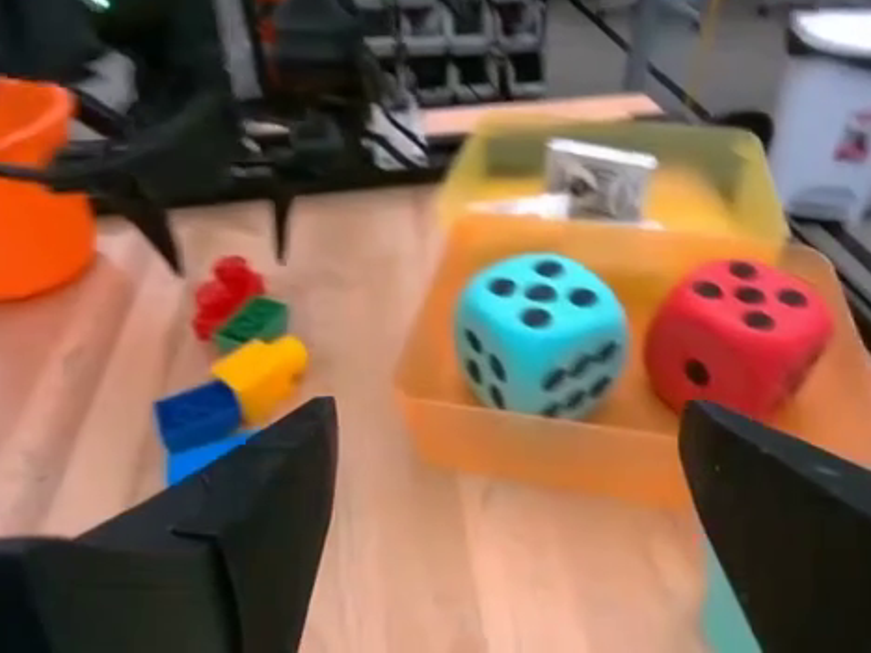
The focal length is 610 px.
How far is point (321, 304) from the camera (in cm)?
46.7
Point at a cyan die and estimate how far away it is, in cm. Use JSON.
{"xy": [538, 333], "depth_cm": 31.9}
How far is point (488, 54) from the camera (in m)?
2.041
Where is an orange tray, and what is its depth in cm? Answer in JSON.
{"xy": [605, 447], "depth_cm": 30.0}
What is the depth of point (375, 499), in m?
0.337
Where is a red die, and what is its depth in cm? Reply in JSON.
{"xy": [736, 333], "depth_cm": 32.0}
